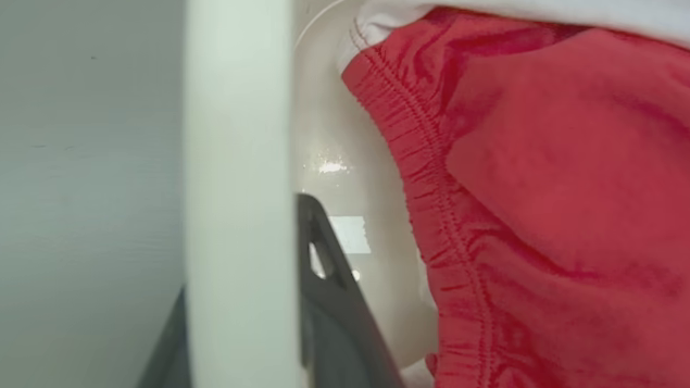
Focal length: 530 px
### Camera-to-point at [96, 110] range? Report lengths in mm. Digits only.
329

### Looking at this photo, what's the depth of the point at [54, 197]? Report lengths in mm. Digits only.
321

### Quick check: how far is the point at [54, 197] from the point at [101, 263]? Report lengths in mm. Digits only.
53

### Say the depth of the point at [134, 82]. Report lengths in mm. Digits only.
333

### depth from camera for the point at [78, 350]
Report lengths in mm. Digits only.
324

